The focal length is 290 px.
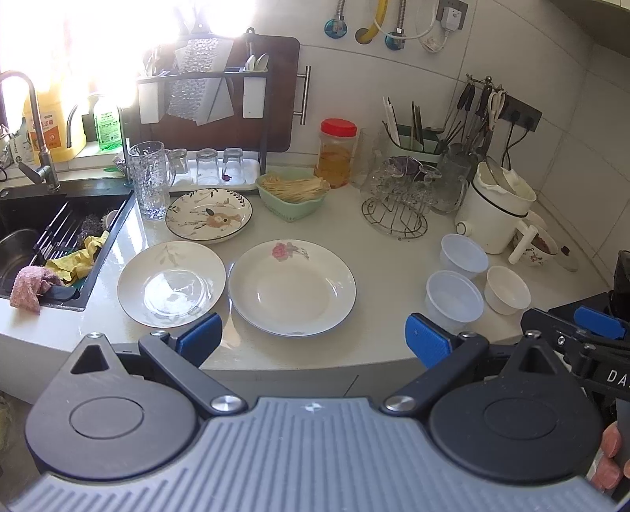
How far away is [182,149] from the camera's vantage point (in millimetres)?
652

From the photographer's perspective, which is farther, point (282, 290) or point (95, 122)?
point (95, 122)

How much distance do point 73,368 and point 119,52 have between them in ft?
2.693

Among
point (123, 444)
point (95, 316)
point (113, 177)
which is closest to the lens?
point (123, 444)

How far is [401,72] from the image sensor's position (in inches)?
26.49

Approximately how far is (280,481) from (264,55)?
2.120 ft

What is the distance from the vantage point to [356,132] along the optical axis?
71.4cm

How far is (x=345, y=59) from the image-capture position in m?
0.640

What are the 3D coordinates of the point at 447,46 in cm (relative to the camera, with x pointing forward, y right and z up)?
(62.0, 37.1, 56.0)

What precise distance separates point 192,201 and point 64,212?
0.417 metres

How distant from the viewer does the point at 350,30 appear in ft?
1.924

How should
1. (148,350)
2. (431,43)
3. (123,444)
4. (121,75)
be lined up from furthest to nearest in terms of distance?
(431,43) > (121,75) > (148,350) > (123,444)

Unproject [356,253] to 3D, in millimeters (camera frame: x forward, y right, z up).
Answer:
(592, 84, -11)

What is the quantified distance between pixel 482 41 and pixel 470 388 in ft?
3.128

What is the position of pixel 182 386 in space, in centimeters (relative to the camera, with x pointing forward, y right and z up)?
(6.4, -3.3, -3.5)

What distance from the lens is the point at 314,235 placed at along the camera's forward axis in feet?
2.014

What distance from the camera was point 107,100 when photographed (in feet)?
2.000

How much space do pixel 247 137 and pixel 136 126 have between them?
0.272 meters

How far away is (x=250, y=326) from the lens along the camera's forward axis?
1.409 ft

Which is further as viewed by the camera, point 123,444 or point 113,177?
point 113,177

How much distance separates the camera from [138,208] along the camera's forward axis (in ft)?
1.966

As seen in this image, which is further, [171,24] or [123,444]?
[171,24]

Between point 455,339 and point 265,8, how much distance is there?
0.754 meters
